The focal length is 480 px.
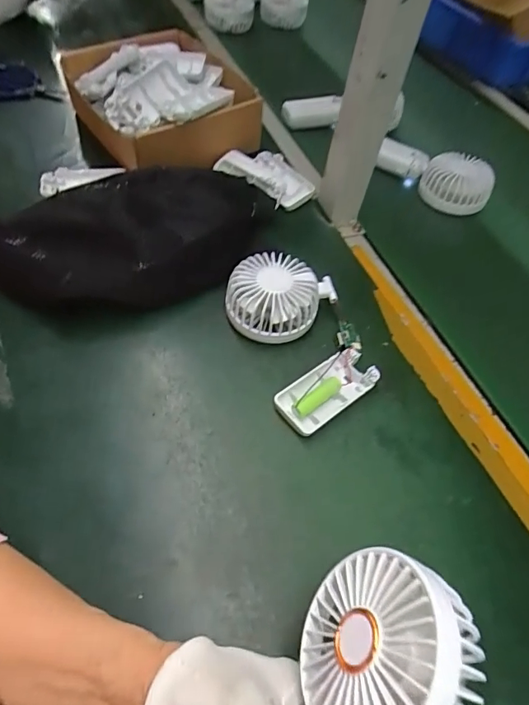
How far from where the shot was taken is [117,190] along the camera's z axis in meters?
0.45

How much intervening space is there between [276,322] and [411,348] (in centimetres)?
13.9

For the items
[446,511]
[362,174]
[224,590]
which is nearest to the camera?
[224,590]

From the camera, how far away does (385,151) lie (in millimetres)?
651

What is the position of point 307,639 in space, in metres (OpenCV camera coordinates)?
(0.023, 0.154, 0.256)

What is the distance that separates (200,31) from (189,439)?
2.300 ft

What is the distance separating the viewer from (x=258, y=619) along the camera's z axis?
0.32 meters

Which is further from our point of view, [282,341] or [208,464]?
[282,341]

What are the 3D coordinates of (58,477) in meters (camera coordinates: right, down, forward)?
(-0.157, 0.095, 0.363)

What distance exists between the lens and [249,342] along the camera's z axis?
448mm

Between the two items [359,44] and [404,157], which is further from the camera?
[404,157]

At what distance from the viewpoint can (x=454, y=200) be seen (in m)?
0.60

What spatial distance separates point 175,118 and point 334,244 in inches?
8.72

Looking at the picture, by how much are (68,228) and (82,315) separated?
81mm

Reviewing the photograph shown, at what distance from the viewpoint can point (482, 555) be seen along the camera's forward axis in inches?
14.13

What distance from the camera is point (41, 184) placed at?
542 millimetres

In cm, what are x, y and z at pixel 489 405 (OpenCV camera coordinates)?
(20.9, 4.9, 44.3)

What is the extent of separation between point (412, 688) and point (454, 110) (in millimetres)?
898

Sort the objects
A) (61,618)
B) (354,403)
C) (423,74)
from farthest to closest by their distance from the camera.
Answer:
1. (423,74)
2. (354,403)
3. (61,618)

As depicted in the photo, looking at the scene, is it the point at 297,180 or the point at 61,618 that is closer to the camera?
the point at 61,618

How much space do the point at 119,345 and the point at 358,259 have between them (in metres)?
0.27

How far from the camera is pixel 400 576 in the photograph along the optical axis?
228 mm

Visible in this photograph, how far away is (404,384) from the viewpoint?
440 mm
